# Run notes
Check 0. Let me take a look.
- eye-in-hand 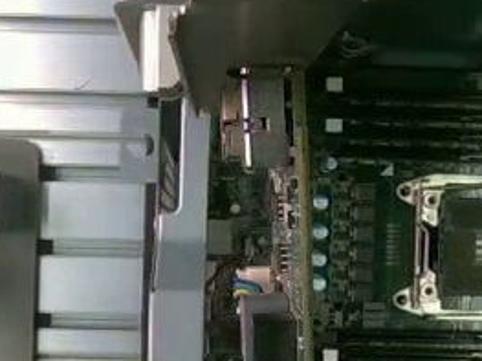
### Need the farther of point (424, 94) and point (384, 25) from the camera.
point (424, 94)

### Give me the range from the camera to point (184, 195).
about 23.8 cm

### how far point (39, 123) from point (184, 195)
about 18.2 cm

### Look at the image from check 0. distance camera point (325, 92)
about 36.9 cm

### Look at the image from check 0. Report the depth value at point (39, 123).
about 39.2 cm

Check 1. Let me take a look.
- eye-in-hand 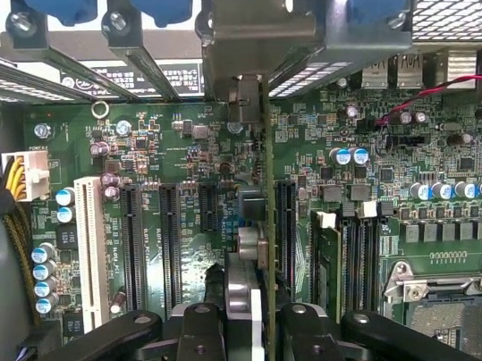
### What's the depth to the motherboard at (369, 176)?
about 19.5 cm

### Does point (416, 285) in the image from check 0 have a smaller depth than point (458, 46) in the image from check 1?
no

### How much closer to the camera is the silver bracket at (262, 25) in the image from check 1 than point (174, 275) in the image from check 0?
15.1 cm

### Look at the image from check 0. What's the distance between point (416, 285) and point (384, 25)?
about 13.7 cm

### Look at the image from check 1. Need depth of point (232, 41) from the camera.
about 7.5 cm

